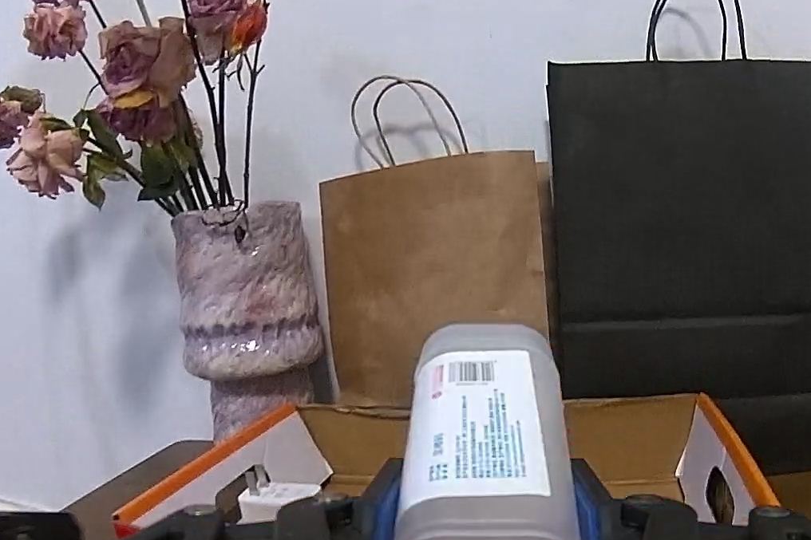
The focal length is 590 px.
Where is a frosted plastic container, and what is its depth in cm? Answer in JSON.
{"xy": [487, 521], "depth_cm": 10.2}
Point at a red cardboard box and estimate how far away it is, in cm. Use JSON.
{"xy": [678, 448], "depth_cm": 42.5}
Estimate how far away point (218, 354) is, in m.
0.46
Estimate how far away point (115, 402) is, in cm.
64.9
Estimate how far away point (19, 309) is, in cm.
65.5
